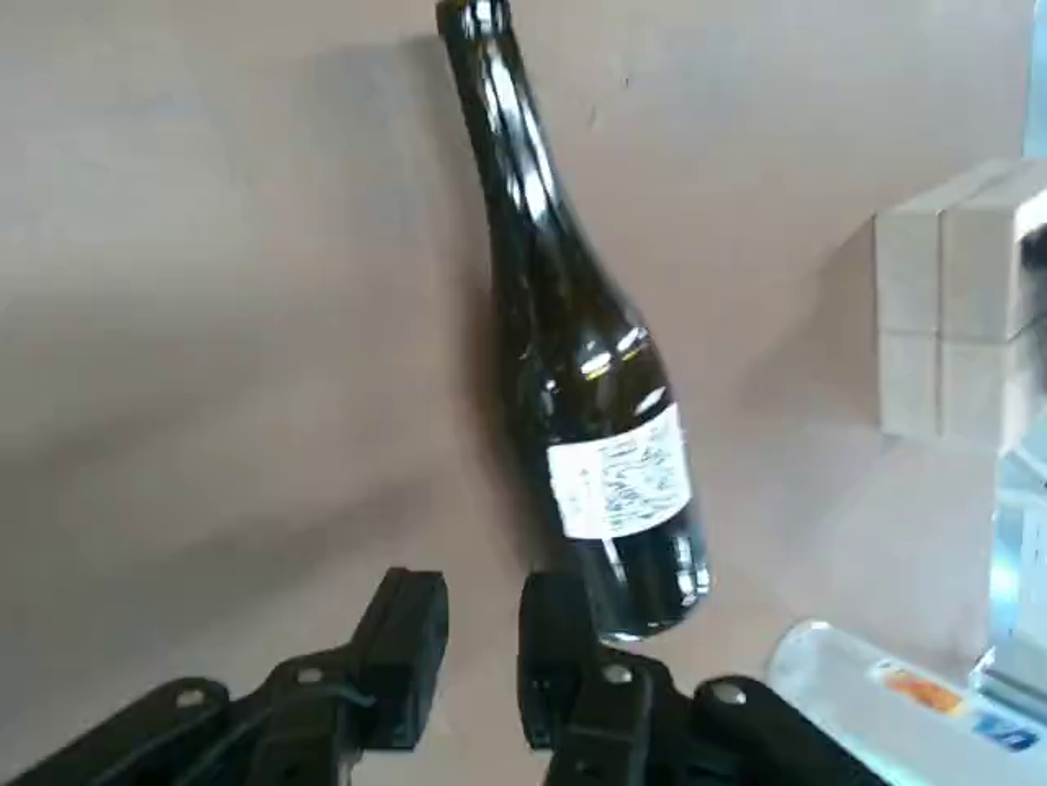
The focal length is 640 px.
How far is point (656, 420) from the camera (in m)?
0.28
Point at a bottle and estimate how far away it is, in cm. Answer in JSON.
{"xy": [591, 408], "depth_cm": 26.8}
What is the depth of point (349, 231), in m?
0.27
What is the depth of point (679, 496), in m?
0.30
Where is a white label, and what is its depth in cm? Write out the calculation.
Pixel: (619, 483)
Endpoints: (558, 502), (685, 458)
Size in pixels = √((685 − 558)² + (502 − 458)²) = 134 px
Real size ≈ 6.3 cm
Depth = focal length × real size / size in pixels = 640 × 6.3 / 134 = 30.1 cm
